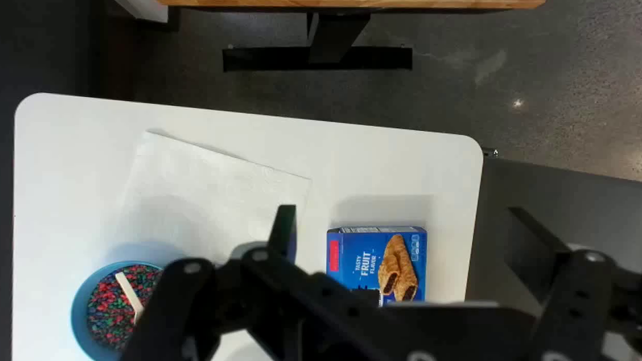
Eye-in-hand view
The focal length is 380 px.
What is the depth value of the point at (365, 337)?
0.075 metres

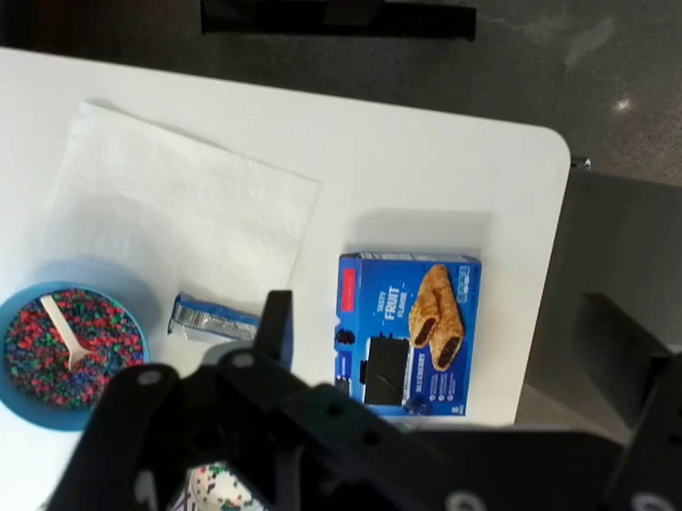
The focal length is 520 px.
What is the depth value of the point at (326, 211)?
0.620 metres

